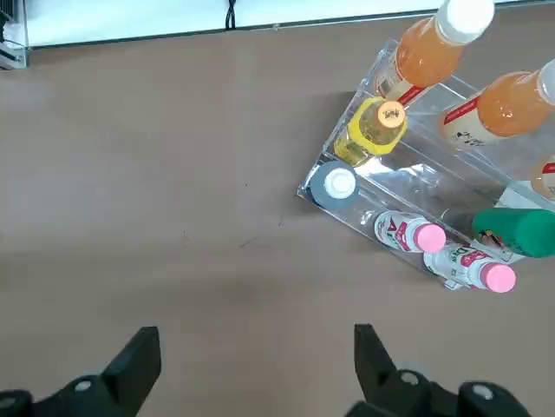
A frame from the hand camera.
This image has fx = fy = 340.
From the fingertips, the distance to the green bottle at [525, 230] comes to 17.0 in.
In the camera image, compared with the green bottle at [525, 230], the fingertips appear lower.
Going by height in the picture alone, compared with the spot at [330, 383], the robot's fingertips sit higher.
